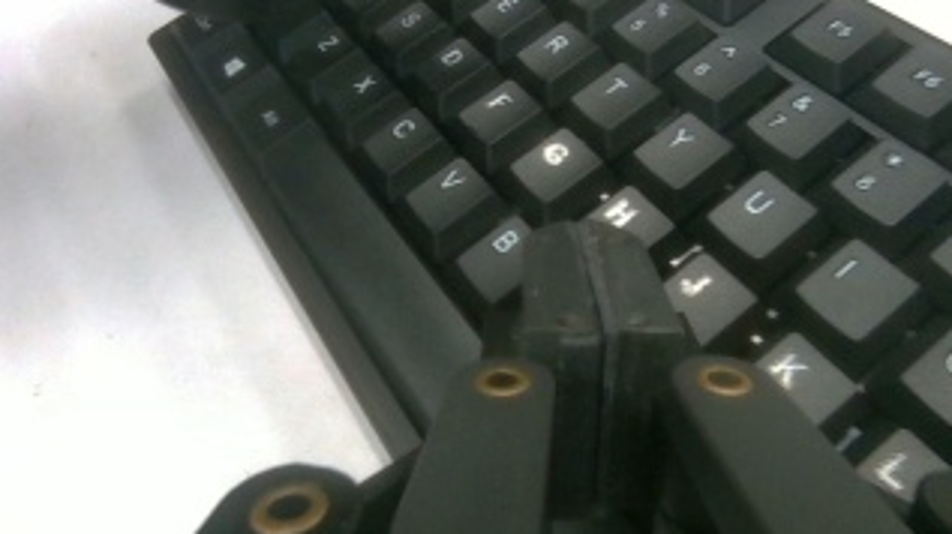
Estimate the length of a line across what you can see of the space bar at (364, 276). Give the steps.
Actual span: about 1.6 cm
Opposite edges: (334, 297), (407, 249)
Span in the image = sqrt((407 - 334)^2 + (297 - 249)^2) = 87 px
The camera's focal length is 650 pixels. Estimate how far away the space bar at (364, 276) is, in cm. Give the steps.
Depth = focal length * actual span / span in the image = 650 * 1.6 / 87 = 12.0 cm
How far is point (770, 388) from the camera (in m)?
0.066
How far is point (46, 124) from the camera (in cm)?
19.0
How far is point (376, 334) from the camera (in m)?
0.117
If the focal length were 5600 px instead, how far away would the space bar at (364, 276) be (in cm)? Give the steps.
Depth = focal length * actual span / span in the image = 5600 * 1.6 / 87 = 103.0 cm
